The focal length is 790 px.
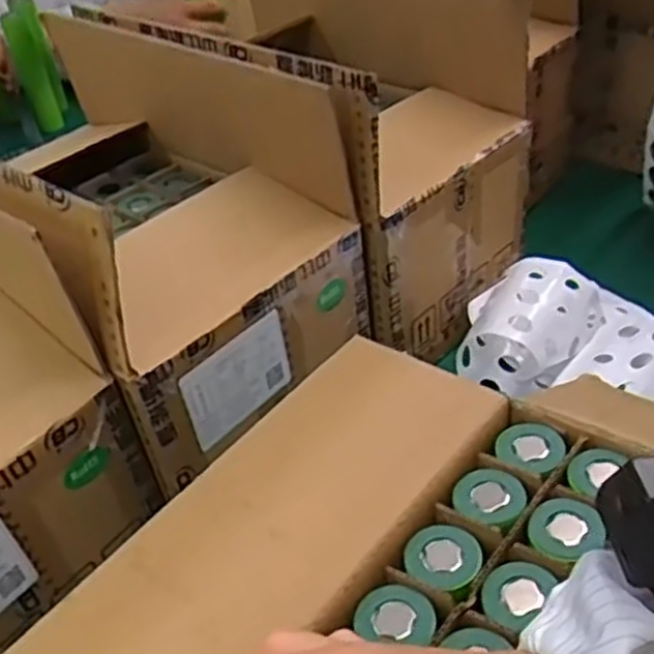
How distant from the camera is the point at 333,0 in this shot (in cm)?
68.5

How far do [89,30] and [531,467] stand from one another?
0.448 m

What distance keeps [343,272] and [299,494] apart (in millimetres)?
210

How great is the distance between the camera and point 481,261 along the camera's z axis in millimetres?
639

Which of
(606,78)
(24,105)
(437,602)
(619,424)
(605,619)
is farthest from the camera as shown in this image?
(24,105)

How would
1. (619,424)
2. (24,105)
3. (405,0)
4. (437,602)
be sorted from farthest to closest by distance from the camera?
(24,105)
(405,0)
(619,424)
(437,602)

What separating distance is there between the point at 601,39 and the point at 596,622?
0.711 metres

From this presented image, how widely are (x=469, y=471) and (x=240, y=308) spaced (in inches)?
6.92

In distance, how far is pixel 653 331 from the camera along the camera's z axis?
2.046ft

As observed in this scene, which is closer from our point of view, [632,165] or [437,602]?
[437,602]

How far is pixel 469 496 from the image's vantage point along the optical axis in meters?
0.351

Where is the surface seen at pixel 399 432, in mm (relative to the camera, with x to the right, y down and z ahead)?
(35, 51, 378)

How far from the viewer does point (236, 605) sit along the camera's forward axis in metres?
0.311

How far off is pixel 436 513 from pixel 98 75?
447 millimetres

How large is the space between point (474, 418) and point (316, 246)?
0.181 m

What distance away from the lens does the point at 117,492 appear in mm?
465

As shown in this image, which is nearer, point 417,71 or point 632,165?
point 417,71

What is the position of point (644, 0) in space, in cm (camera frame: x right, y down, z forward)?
(28.4, -29.0, 72.0)

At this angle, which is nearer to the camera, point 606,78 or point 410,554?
point 410,554

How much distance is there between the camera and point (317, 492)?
0.355 m

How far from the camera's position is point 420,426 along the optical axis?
37.8 centimetres

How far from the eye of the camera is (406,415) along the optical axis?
38.6 cm

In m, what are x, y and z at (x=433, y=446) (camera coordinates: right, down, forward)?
(0.050, 0.056, 0.366)
